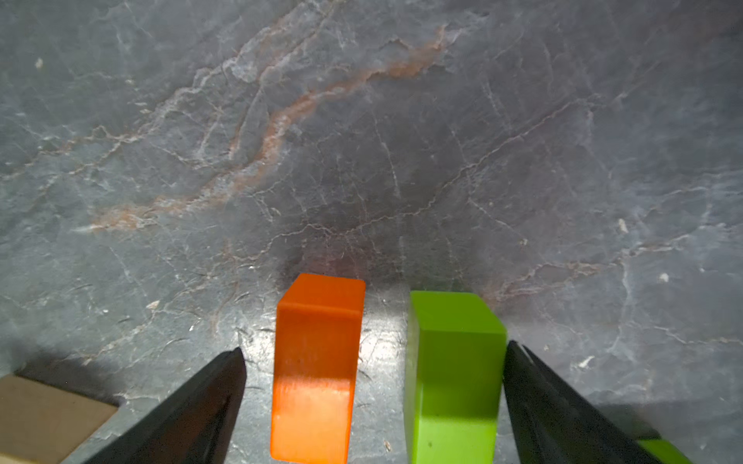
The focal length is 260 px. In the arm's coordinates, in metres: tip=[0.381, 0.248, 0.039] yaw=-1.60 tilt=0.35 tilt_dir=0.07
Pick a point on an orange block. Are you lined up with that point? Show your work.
Orange block: at (317, 354)
Going straight down, the gripper lands at: (379, 334)
Error right in the image ~ -0.022 m
Error up in the image ~ 0.009 m, after correcting for the viewing angle (in raw pixels, the point is below the landing spot)
Image right, in the arm's axes = (cos(yaw), sin(yaw)) = (cos(-1.60), sin(-1.60)) = (-0.029, -1.000)
Image up, in the arm's axes = (-sin(yaw), cos(yaw)) = (1.000, -0.029)
Move = error right * image right + error up * image up = -0.022 * (-0.029, -1.000) + 0.009 * (1.000, -0.029) = (0.010, 0.022) m
New position = tip + move = (0.381, 0.248) + (0.010, 0.022) = (0.391, 0.270) m
Length of the move = sqrt(0.010**2 + 0.022**2) = 0.024 m
Lined up (within 0.02 m)? 0.024 >= 0.02, so no
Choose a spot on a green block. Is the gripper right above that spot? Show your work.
Green block: at (454, 362)
Going straight down, the gripper lands at: (379, 334)
Error right in the image ~ 0.025 m
Error up in the image ~ 0.011 m, after correcting for the viewing angle (in raw pixels, the point is below the landing spot)
Image right, in the arm's axes = (cos(yaw), sin(yaw)) = (cos(-1.60), sin(-1.60)) = (-0.029, -1.000)
Image up, in the arm's axes = (-sin(yaw), cos(yaw)) = (1.000, -0.029)
Move = error right * image right + error up * image up = 0.025 * (-0.029, -1.000) + 0.011 * (1.000, -0.029) = (0.010, -0.025) m
New position = tip + move = (0.381, 0.248) + (0.010, -0.025) = (0.391, 0.223) m
Length of the move = sqrt(0.010**2 + (-0.025)**2) = 0.027 m
Lined up (within 0.02 m)? 0.027 >= 0.02, so no
